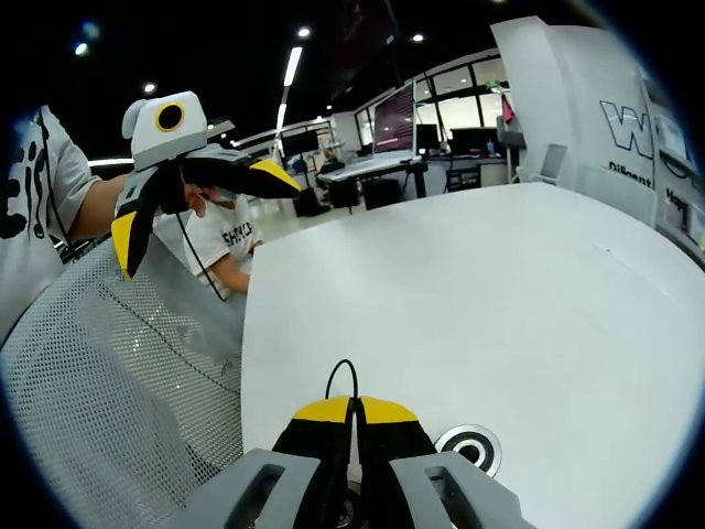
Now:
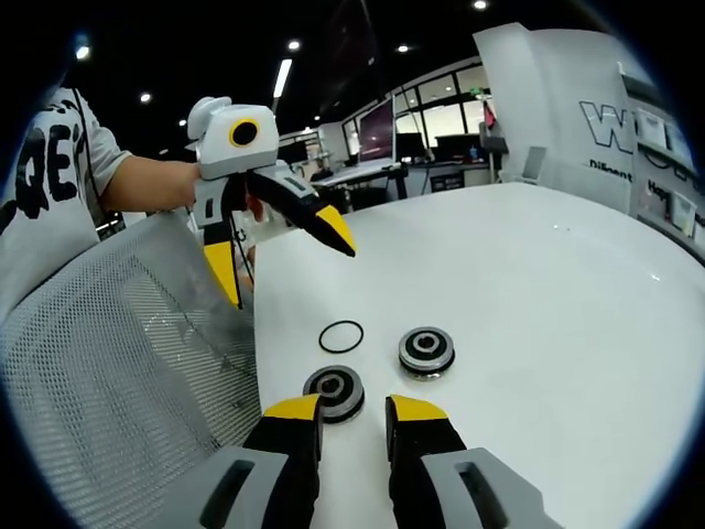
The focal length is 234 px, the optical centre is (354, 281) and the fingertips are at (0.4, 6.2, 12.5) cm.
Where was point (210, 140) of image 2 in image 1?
[139, 129]
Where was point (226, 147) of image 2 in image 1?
[153, 133]
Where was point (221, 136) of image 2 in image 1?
[148, 123]
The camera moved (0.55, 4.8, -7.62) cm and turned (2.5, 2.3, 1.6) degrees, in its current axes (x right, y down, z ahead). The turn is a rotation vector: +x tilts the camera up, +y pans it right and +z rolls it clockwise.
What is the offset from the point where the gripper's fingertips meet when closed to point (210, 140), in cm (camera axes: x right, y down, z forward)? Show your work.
Match in image 1: (139, 129)
Lens distortion: too large to triangulate
Estimated depth: about 14.2 cm
Right of the camera: about -12.1 cm
Down from the camera: about -11.8 cm
Offset = (right, down, depth) - fingertips = (-12.1, -11.8, 14.2) - (0.4, 6.2, 12.5) = (-12.5, -18.0, 1.7) cm
Is that point where the fingertips would close? no
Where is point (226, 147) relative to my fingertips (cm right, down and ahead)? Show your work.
Match in image 1: (153, 133)
Lens distortion: too large to triangulate
Estimated depth: about 15.4 cm
Right of the camera: about -11.0 cm
Down from the camera: about -11.5 cm
Offset = (right, down, depth) - fingertips = (-11.0, -11.5, 15.4) - (0.4, 6.2, 12.5) = (-11.4, -17.7, 2.9) cm
Is that point where the fingertips would close? no
